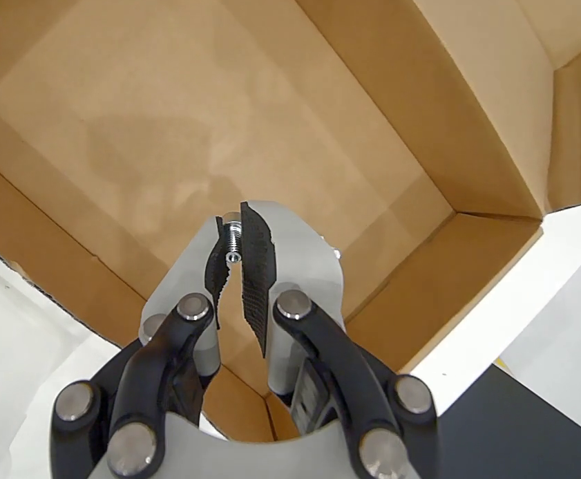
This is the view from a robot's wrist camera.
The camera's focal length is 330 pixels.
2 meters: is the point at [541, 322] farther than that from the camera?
No
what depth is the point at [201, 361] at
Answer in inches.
About 3.4 inches
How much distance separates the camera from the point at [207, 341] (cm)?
About 8.7 centimeters
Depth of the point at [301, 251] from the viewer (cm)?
About 10.3 centimeters
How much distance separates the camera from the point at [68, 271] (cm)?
About 16.6 centimeters
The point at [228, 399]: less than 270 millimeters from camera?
Yes
